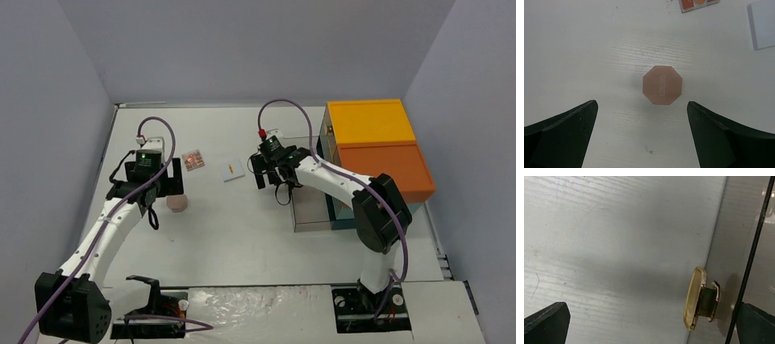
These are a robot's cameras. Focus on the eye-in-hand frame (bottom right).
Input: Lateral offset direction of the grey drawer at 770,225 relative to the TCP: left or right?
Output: right
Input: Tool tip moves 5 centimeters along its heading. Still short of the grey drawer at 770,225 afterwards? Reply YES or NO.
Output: YES.
